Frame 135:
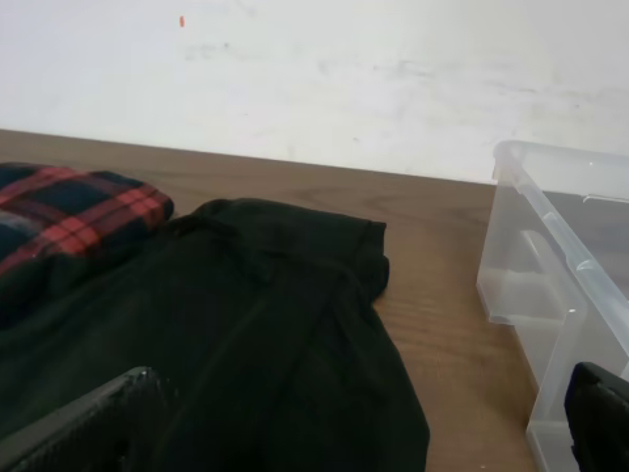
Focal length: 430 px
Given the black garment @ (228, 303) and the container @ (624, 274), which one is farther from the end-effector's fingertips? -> The container
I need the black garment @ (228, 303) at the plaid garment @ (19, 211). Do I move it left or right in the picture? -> Left
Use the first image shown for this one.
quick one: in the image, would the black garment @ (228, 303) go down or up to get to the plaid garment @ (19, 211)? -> Up
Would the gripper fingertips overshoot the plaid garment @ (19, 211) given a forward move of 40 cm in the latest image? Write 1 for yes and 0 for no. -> 1
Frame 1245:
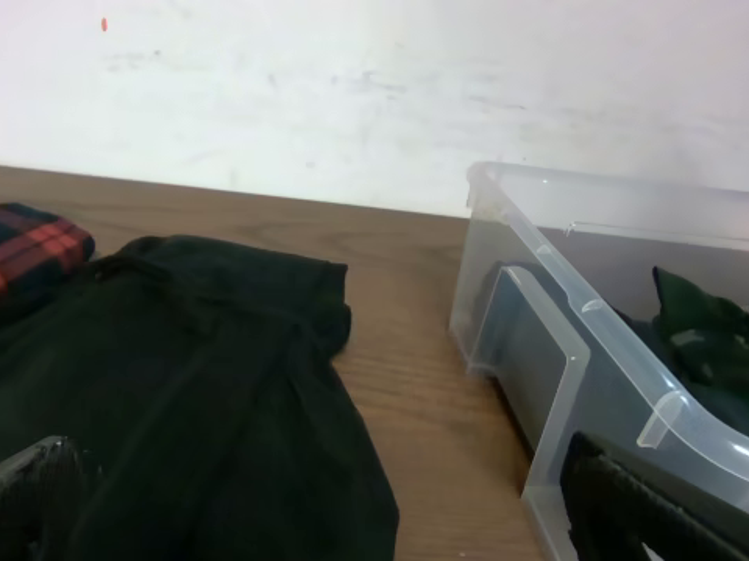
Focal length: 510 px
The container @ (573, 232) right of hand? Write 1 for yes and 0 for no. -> 1
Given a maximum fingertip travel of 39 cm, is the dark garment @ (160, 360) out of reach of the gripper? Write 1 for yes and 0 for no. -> 0
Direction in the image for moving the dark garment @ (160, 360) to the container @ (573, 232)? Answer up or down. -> Up
